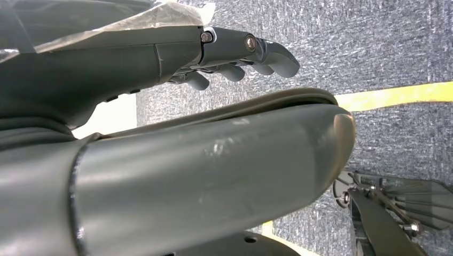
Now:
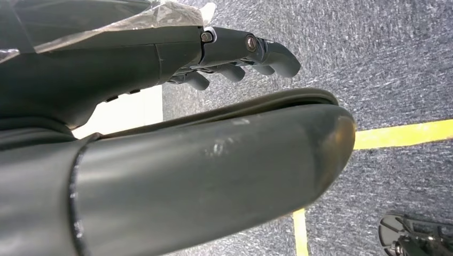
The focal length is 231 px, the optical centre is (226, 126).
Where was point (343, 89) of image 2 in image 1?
[315, 56]
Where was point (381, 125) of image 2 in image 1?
[345, 91]
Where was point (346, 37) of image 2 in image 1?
[322, 4]
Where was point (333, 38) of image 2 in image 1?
[310, 4]
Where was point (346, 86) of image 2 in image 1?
[318, 53]
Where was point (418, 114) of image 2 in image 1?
[377, 82]
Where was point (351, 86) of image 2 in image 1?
[322, 53]
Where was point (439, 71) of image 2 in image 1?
[399, 42]
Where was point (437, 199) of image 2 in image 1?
[382, 157]
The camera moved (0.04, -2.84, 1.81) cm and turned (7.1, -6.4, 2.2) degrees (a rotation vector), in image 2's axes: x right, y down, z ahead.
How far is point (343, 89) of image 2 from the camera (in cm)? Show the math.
In image 1: (315, 56)
Lens distortion: small
With the camera's turn undone = (315, 56) rotated by (-7.1, 6.4, -2.2) degrees = (340, 80)
Disparity in y = 80 - 89 = -9 px, too small to triangulate
Depth by eye ≈ 59.4 cm
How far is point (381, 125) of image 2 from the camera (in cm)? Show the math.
In image 1: (345, 91)
Lens distortion: small
With the camera's turn undone = (345, 91) rotated by (-7.1, 6.4, -2.2) degrees = (377, 113)
Disparity in y = 113 - 125 = -12 px
Pixels from centre = 113 - 126 = -13 px
Depth = (focal length · move down - pixels from centre · move ahead) / disparity = (231 · (-2.84) - (-13) · 1.81) / (-12) = (-656.04 - (-23.53)) / (-12) = -632.51 / (-12) = 52.7 cm
